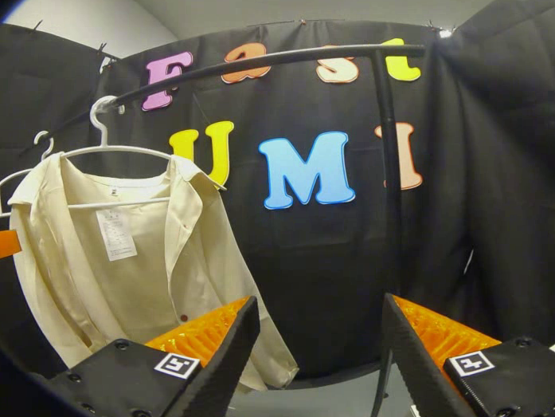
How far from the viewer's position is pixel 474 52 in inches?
21.01

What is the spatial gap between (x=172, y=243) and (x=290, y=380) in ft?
1.831

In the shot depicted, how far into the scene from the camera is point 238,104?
0.936 m

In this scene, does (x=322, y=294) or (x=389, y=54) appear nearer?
(x=389, y=54)

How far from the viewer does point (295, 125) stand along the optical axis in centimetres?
92.2

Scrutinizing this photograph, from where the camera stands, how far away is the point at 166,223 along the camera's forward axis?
0.351m

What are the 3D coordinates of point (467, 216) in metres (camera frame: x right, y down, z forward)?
(0.719, 0.048, 0.769)

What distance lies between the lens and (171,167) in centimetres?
37.9

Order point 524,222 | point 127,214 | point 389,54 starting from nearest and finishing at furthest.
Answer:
point 389,54 → point 127,214 → point 524,222

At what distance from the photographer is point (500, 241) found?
56.5cm

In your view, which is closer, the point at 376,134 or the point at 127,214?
the point at 127,214

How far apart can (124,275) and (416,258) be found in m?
0.993

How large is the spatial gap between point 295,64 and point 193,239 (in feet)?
3.019

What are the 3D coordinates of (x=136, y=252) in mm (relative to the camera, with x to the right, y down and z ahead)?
(-236, 84, 368)

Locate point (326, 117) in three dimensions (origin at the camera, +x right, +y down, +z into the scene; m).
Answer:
(0.182, -0.398, 0.907)

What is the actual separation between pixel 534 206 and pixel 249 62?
2.545 ft

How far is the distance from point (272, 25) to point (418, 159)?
3.180 feet

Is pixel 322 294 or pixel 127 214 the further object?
pixel 322 294

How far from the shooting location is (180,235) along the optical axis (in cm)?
35.0

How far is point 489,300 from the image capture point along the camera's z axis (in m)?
0.593

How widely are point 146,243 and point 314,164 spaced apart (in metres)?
0.694

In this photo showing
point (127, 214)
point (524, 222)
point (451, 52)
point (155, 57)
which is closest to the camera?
point (127, 214)

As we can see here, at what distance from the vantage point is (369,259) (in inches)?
36.05
